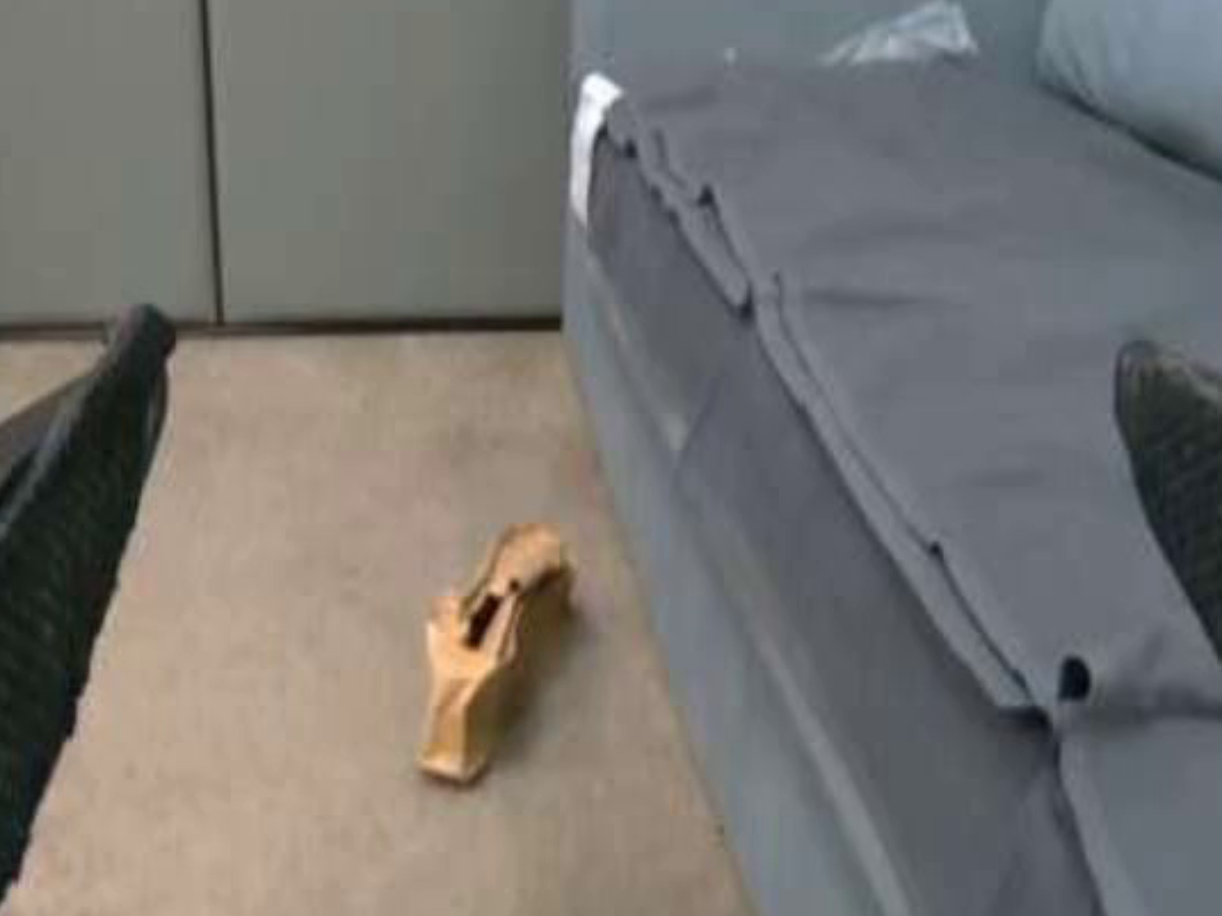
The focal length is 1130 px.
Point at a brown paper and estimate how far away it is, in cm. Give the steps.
Pixel: (480, 638)
Endpoints: (429, 621), (527, 669)
Size in pixels = sqrt((527 - 429)^2 + (669 - 621)^2) = 109 px
Physical size ≈ 7.3 cm
Distance = focal length * physical size / size in pixels = 1130 * 7.3 / 109 = 75.7 cm
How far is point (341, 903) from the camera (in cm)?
66.4
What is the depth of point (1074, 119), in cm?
84.7
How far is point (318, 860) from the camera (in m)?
0.69
